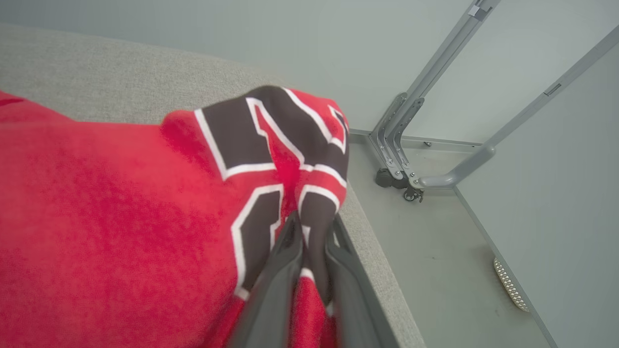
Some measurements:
camera-to-spot at pixel (573,118) distance ... 55.6 centimetres
the spot at pixel (485,81) range from camera ... 80.6 centimetres
range to the spot at pixel (96,92) ... 16.7 centimetres
